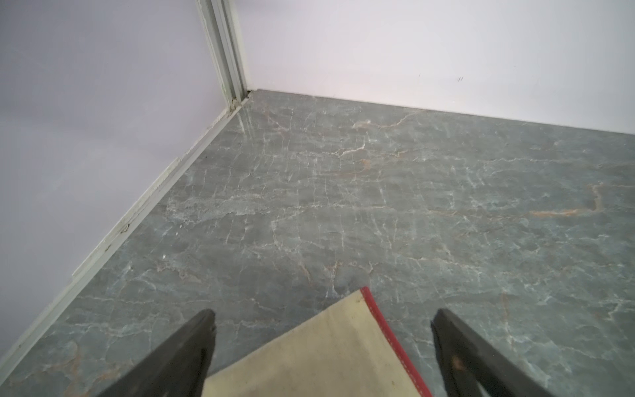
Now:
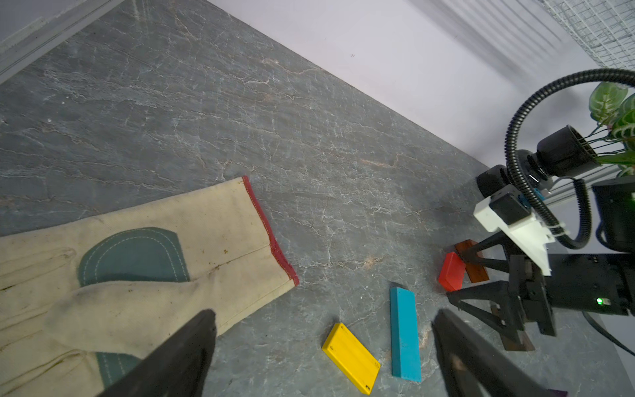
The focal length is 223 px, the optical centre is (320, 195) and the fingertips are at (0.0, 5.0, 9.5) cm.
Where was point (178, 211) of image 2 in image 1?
[283, 369]
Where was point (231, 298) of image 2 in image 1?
out of view
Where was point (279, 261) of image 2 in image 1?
out of view
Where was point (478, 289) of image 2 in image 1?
out of view
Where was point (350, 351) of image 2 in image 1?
out of view
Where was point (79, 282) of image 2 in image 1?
out of view
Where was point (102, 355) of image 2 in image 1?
out of view
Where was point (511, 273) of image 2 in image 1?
out of view
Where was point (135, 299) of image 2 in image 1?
out of view
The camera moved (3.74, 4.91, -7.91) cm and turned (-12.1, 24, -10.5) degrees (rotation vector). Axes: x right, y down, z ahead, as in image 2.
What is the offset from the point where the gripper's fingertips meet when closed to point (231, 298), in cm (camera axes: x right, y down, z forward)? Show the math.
Match in image 1: out of view, so can't triangulate
Estimated depth ≈ 20.0 cm
Right of the camera ≈ -8.0 cm
Down from the camera ≈ 8.6 cm
Offset = (right, down, depth) - fingertips = (-8.0, 8.6, 20.0) - (0.0, 5.0, 9.5) = (-8.0, 3.6, 10.5) cm
Between the fingers? no
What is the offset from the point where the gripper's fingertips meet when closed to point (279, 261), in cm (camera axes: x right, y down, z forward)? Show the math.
Match in image 1: out of view, so can't triangulate
Estimated depth ≈ 23.5 cm
Right of the camera ≈ -4.2 cm
Down from the camera ≈ 6.5 cm
Offset = (right, down, depth) - fingertips = (-4.2, 6.5, 23.5) - (0.0, 5.0, 9.5) = (-4.2, 1.5, 14.0) cm
Between the fingers? no
